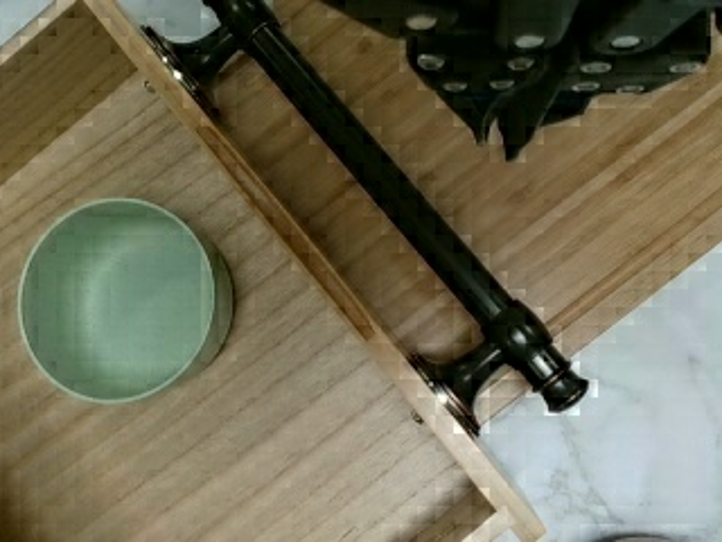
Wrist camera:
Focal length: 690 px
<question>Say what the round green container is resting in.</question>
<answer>The round green container is in a wooden tray.</answer>
<question>Is the green bowl at (118, 299) at less than 30 cm from the camera? Answer yes or no.</question>
<answer>no</answer>
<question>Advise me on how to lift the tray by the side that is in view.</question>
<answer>Grip the dark handle bar and keep it level.</answer>
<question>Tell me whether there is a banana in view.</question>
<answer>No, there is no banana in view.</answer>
